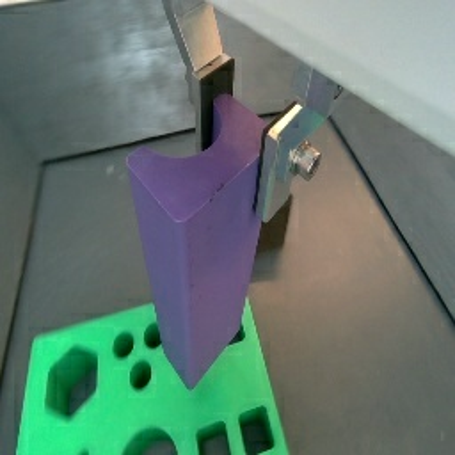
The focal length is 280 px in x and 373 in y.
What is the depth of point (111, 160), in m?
0.499
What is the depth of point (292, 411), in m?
0.299
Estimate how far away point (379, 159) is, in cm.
44.6
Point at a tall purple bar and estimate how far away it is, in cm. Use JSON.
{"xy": [192, 249], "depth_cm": 12.7}
